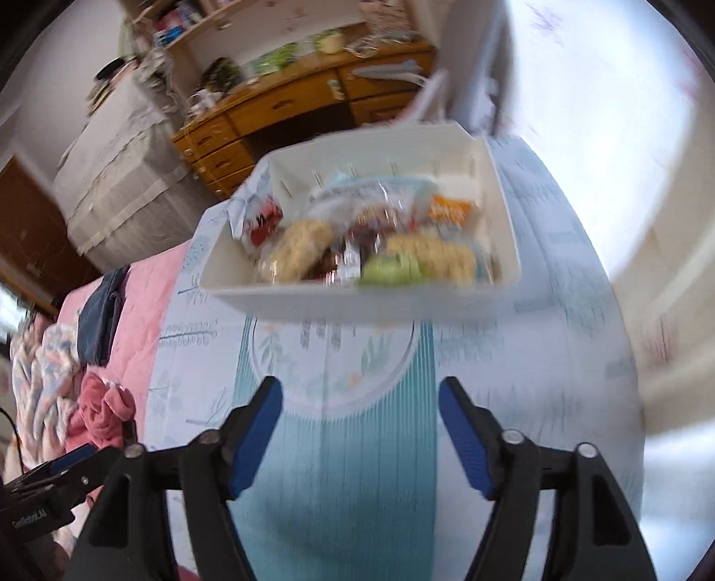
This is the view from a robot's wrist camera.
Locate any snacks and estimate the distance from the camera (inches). (368, 248), 10.8 in
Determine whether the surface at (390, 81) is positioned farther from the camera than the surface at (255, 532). Yep
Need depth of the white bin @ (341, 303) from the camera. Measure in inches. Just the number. 10.0
